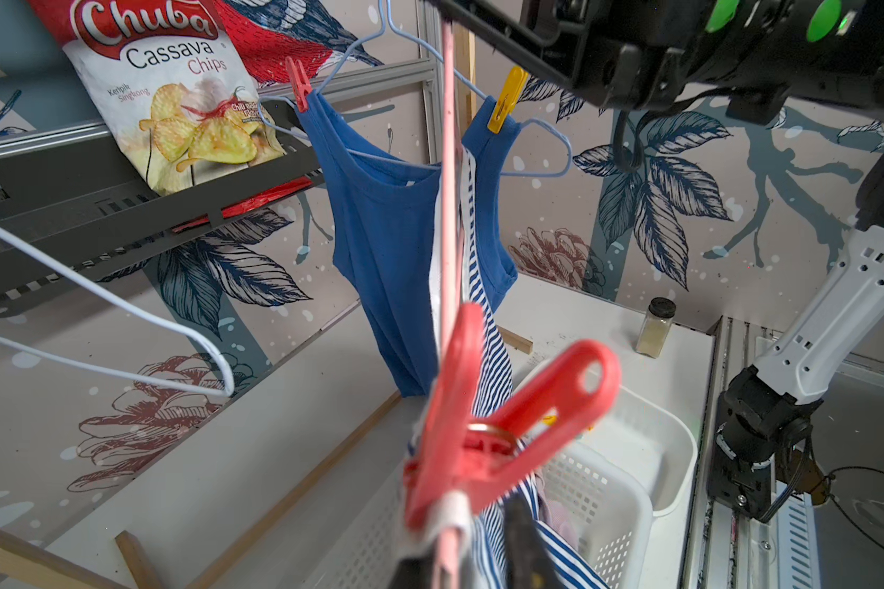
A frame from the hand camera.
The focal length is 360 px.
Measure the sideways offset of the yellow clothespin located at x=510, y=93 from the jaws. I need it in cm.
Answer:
right by 3.9cm
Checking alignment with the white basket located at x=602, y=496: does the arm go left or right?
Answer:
right
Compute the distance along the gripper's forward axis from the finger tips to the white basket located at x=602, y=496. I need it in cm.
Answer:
22.6cm
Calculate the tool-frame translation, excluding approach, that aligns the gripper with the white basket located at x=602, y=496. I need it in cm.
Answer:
right by 16.3cm; down by 29.4cm
